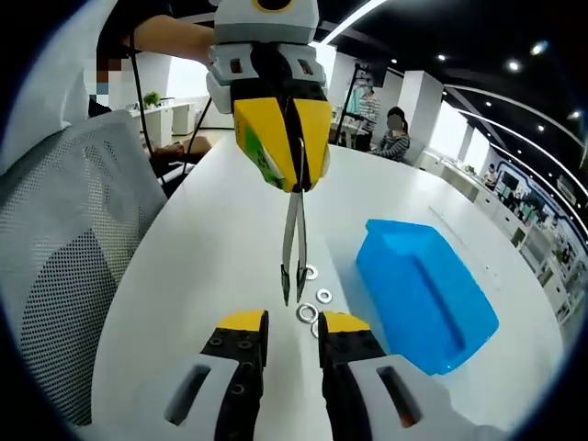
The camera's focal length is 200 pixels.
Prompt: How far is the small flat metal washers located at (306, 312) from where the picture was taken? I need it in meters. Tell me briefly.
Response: The camera is separated from the small flat metal washers located at (306, 312) by 0.152 m.

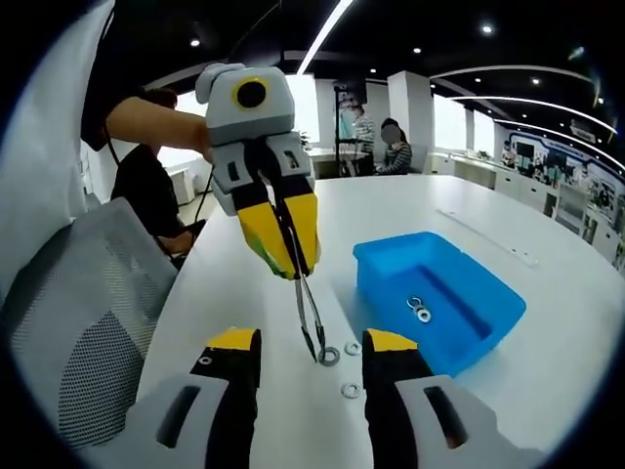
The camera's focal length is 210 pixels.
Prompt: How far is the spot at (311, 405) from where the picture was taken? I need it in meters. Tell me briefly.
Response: The camera is separated from the spot at (311, 405) by 0.116 m.

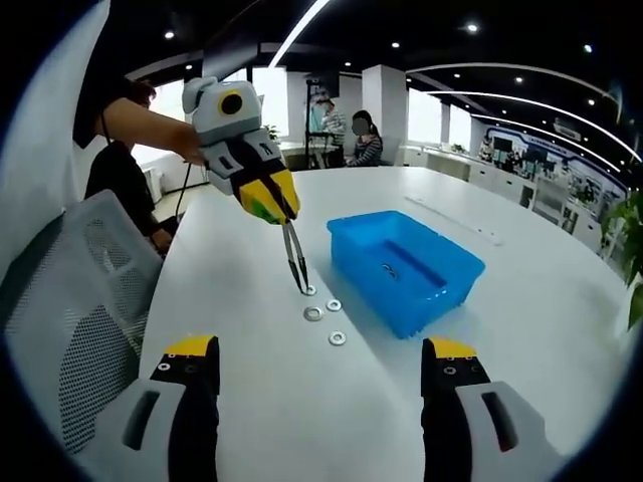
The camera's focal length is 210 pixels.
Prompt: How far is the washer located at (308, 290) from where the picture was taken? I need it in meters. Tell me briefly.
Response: The camera is separated from the washer located at (308, 290) by 0.232 m.

